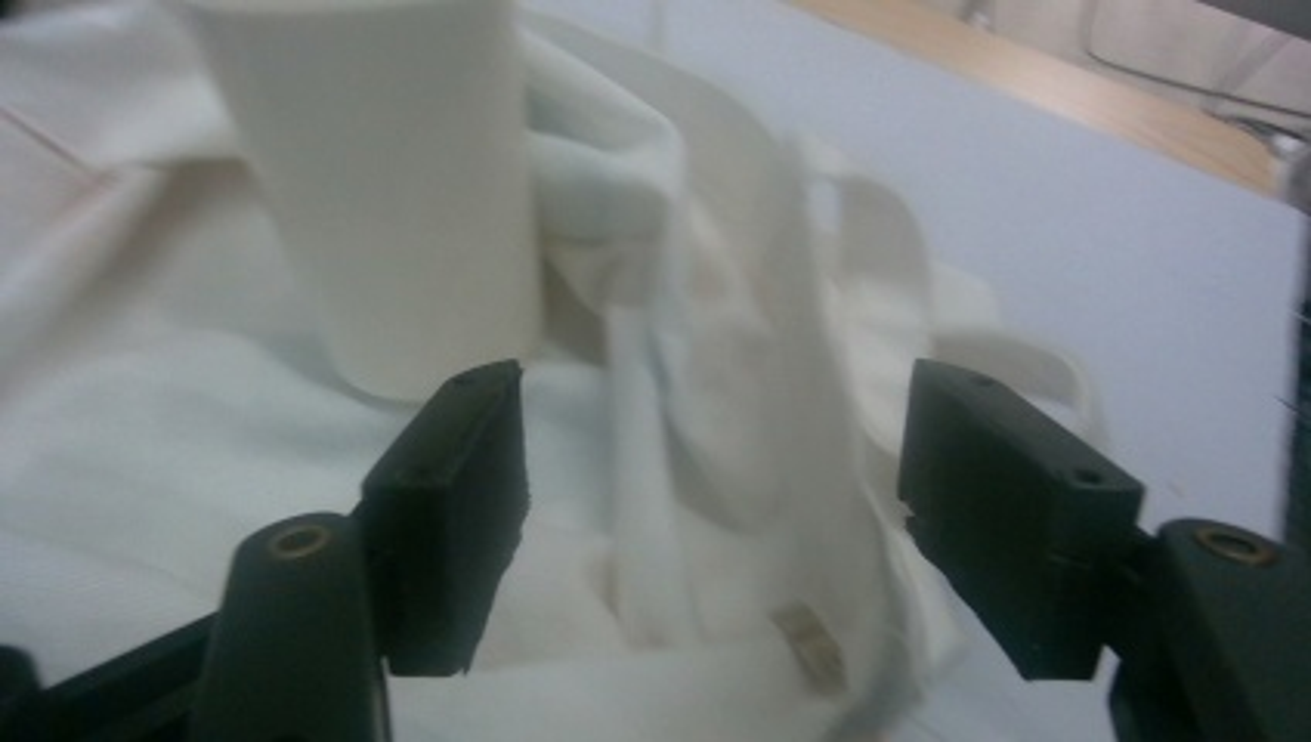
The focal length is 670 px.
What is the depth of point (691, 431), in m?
0.169
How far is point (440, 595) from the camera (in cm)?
6.9
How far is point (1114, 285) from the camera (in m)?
0.272
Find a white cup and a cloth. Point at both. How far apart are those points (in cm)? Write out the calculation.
White cup: pixel (369, 85), depth ≈ 13.4 cm
Cloth: pixel (752, 292), depth ≈ 18.5 cm
Gap in the image plane ≈ 9.1 cm
Depth gap = 18.5 − 13.4 = 5.1 cm
Total distance = √(gap in the image plane² + depth gap²) = √(9.1² + 5.1²) = 10.4 cm
